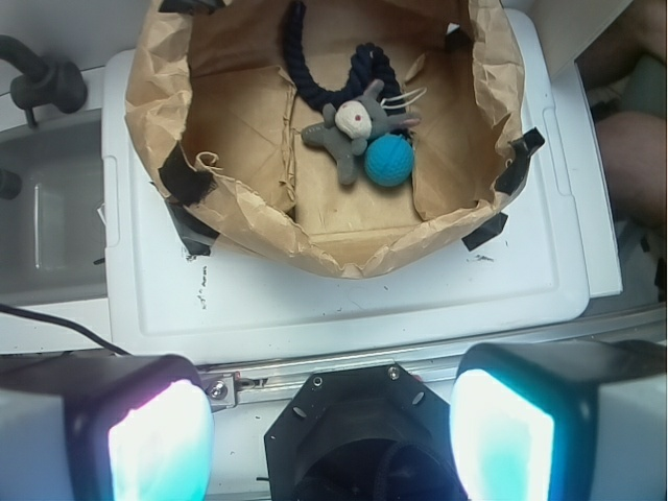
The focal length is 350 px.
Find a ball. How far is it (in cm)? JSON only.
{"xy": [389, 161], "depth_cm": 26.4}
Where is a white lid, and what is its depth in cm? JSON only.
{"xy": [418, 292], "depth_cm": 28.8}
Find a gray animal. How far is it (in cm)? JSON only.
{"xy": [350, 128], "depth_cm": 25.7}
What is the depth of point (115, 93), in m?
0.312
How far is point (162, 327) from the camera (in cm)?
29.1
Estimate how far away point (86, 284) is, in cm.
33.0
